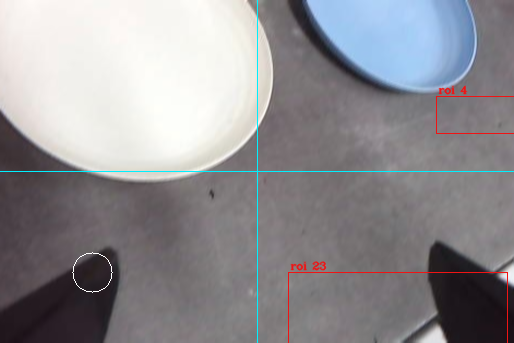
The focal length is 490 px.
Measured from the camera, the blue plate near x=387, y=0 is 507 mm away.
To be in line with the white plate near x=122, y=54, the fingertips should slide 113 mm to the left.
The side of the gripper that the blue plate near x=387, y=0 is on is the right.
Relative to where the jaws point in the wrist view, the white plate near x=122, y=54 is 3 mm up.
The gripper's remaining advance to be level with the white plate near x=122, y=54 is 259 mm.
